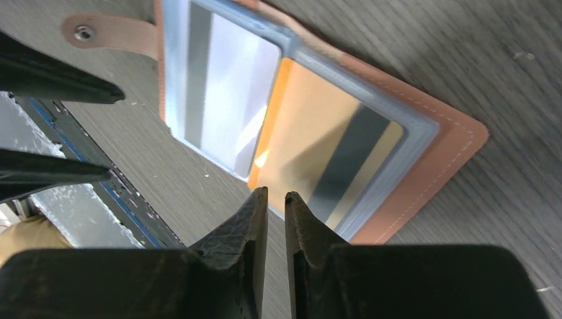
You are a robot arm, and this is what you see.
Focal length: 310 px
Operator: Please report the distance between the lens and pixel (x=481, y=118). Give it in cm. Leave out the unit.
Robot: 10.5
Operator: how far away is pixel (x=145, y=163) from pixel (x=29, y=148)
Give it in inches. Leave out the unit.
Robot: 13.1
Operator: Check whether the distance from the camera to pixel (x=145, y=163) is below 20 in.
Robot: Yep
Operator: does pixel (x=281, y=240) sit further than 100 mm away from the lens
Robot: Yep
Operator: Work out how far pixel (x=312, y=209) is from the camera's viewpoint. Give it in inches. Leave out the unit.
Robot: 6.4
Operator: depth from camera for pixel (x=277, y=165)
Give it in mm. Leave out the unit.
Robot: 158
